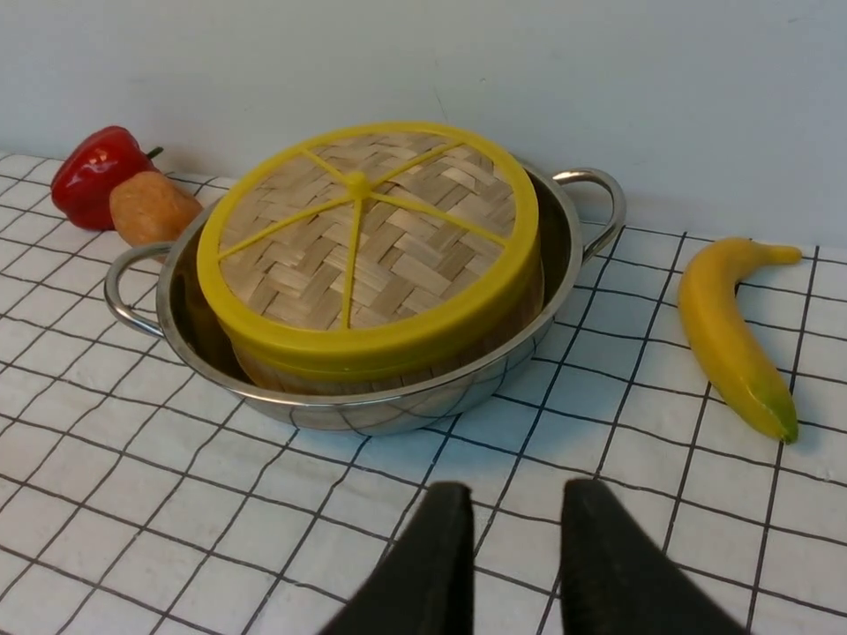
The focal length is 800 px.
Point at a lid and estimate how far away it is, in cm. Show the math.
Position in the image: (370, 257)
Edge pixels: (201, 287), (537, 215)
Span in pixels = sqrt((537 - 201)**2 + (287 - 215)**2) = 344 px
Physical span ~ 21.5 cm
Distance = focal length * physical span / span in pixels = 800 * 21.5 / 344 = 50.0 cm
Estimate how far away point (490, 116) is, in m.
0.623
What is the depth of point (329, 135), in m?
0.586
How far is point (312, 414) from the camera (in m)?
0.457
